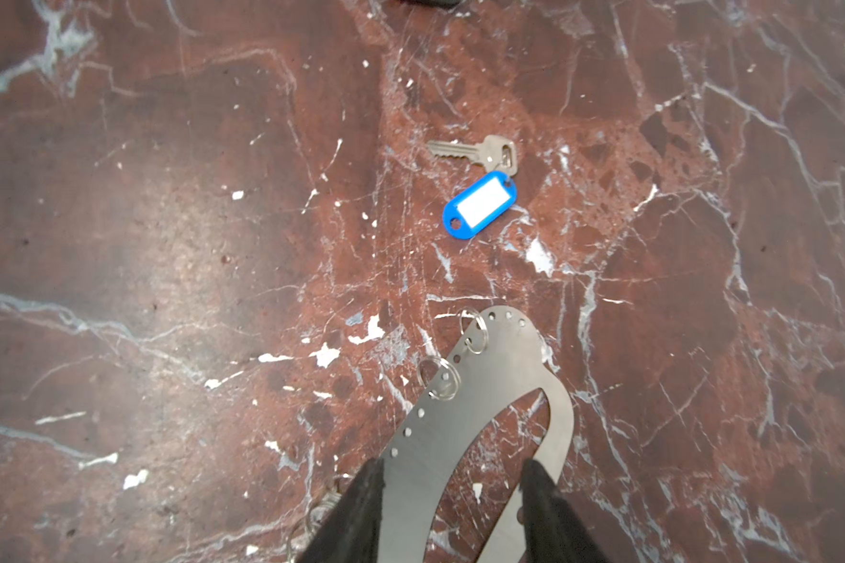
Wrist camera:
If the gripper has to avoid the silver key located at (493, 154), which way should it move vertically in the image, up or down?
Down
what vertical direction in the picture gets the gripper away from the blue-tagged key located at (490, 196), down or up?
Down
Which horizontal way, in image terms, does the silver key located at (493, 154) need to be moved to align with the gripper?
Left
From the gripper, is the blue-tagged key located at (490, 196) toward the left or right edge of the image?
Right
